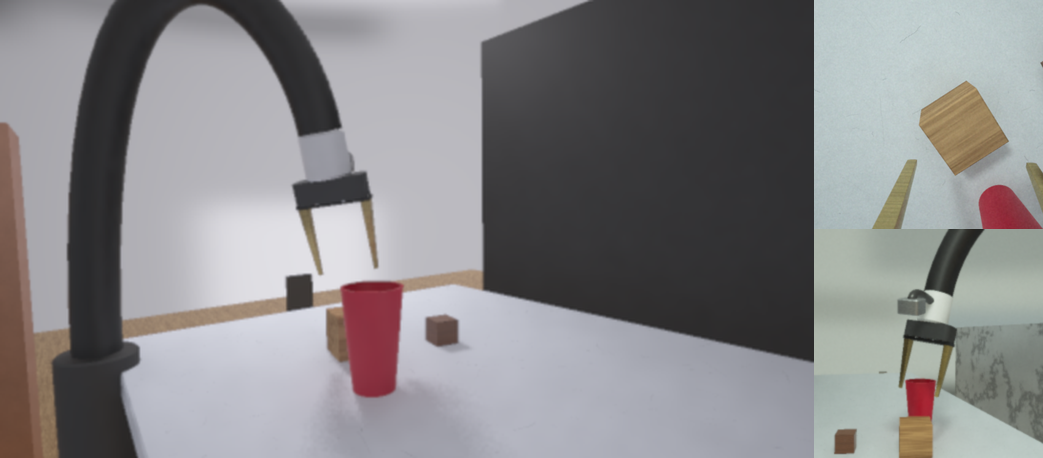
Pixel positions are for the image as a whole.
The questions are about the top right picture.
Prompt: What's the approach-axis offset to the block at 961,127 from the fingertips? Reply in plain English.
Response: The approach-axis offset between the TCP and the block at 961,127 is 0.050 m.

